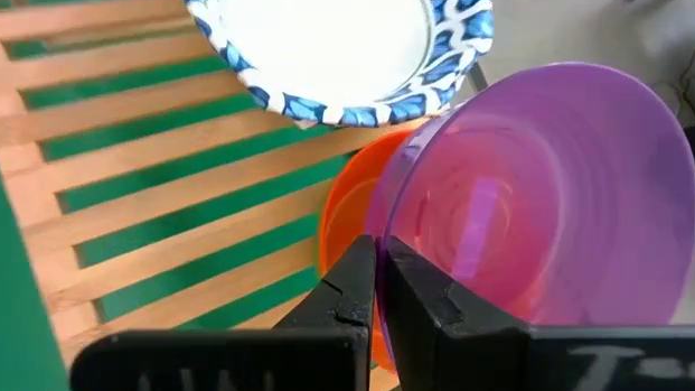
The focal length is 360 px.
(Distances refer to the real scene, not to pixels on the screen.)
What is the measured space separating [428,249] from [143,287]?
0.458ft

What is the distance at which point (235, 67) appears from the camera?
15.7cm

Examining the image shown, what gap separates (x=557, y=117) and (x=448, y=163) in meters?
0.047

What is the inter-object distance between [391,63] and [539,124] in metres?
0.092

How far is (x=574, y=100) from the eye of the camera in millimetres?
135

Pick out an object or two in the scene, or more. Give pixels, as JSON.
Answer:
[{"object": "orange bowl", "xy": [350, 235]}]

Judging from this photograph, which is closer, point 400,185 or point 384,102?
point 400,185

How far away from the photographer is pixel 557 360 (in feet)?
0.116

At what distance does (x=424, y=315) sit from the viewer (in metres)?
0.067

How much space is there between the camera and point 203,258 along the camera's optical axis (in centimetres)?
19.1

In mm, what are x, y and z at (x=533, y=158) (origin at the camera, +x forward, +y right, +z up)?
(154, 79, 16)

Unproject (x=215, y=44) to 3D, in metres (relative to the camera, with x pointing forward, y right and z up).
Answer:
(0.156, -0.056, 0.065)

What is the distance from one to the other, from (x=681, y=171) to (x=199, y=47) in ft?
0.782

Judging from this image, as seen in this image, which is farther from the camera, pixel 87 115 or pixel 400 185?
pixel 87 115

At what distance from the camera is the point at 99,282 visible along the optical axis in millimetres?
171

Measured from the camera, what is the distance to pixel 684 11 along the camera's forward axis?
221.0 centimetres

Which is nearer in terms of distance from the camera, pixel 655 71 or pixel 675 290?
pixel 675 290

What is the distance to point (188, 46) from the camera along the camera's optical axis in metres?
0.207
